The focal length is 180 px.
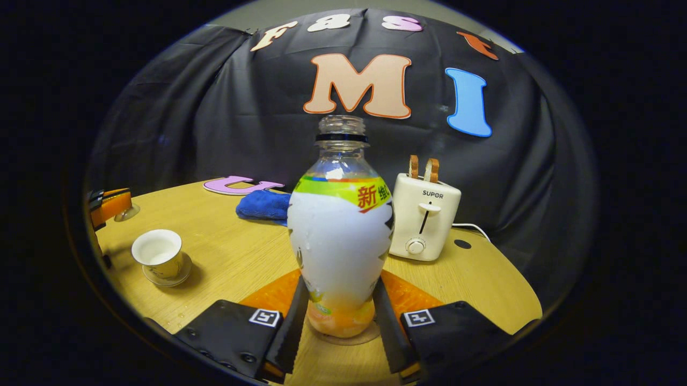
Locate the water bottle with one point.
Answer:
(341, 236)

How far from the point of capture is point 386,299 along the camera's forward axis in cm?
8.7

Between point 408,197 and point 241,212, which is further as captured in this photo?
point 241,212

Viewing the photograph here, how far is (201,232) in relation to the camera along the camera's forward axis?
26.9 centimetres

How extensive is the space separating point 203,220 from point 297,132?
0.49 meters

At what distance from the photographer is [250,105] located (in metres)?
0.67

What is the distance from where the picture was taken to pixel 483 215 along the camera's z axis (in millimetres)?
439

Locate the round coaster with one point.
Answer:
(343, 337)

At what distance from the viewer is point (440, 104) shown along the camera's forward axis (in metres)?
0.42

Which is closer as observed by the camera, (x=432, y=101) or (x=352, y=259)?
(x=352, y=259)

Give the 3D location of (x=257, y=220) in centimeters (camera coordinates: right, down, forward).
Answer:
(-21.8, 6.6, 39.0)

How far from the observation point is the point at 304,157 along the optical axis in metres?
0.64

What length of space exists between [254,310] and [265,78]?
1.00 m

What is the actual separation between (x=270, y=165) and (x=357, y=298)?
2.411ft

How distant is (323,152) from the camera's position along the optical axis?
8.4 cm

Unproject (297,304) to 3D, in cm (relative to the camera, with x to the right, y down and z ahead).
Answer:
(-2.8, 7.2, 8.0)

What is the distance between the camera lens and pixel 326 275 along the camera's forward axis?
0.08m

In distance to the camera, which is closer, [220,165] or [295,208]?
[295,208]

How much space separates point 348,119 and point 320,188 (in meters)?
0.04
